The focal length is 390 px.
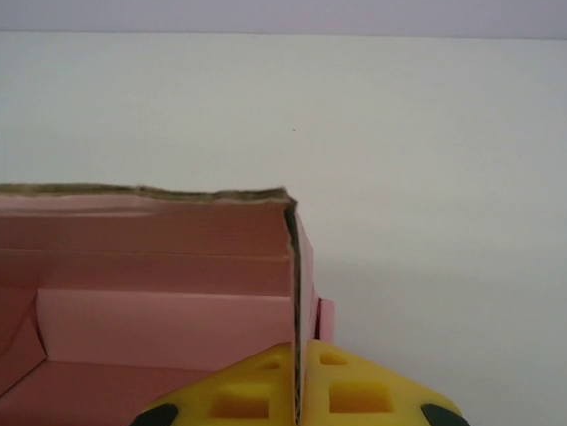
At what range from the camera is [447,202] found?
0.254 meters

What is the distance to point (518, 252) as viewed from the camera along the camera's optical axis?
21.8 centimetres

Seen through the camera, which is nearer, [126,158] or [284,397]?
[284,397]

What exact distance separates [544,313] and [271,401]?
0.183m

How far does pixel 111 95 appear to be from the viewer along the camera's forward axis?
419 mm

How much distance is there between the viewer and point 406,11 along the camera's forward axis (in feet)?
1.448

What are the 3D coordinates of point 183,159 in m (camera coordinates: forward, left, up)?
(0.319, 0.081, 0.044)

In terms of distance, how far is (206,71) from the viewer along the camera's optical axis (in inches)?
17.38

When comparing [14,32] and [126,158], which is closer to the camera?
[126,158]

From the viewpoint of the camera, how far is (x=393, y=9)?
0.444m

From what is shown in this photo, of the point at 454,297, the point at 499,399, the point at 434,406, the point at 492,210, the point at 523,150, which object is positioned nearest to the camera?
the point at 434,406

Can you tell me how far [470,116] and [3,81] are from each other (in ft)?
1.716

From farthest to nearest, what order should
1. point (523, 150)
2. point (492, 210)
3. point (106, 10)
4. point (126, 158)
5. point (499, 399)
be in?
point (106, 10), point (126, 158), point (523, 150), point (492, 210), point (499, 399)

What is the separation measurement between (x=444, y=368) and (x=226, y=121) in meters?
0.270

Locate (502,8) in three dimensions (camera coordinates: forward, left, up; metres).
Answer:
(0.411, -0.237, 0.222)

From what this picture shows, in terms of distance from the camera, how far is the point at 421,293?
20.6 cm

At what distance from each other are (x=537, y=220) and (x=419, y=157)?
0.302 feet

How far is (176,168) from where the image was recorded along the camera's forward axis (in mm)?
311

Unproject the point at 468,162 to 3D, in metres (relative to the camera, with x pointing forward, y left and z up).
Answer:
(0.281, -0.137, 0.037)

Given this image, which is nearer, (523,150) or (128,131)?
(523,150)

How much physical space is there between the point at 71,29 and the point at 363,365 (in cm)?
67.8

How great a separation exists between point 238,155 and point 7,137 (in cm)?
23.5

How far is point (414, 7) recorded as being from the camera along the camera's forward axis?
1.430 feet
